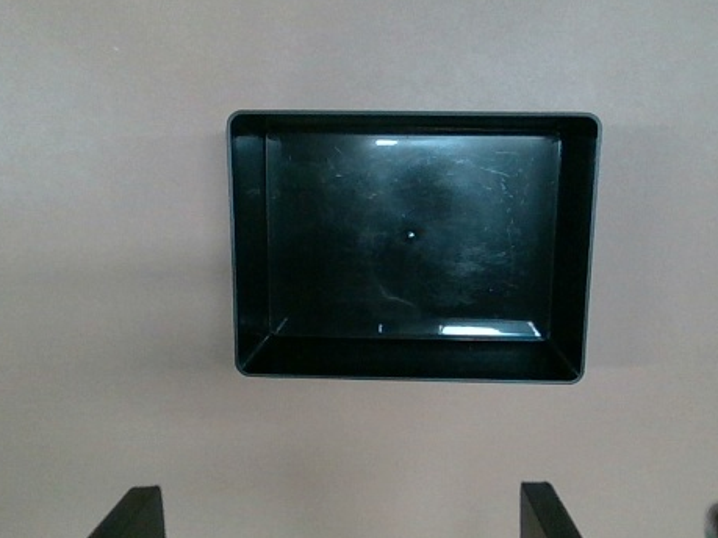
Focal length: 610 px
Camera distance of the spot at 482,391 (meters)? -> 0.655 meters.
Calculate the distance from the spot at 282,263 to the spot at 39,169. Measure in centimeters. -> 27.6 centimeters.
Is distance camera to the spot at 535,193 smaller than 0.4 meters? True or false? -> False.
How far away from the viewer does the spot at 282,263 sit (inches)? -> 25.6 inches.
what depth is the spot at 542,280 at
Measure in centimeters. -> 62.7 centimeters.
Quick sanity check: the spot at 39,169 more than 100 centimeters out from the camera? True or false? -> False.
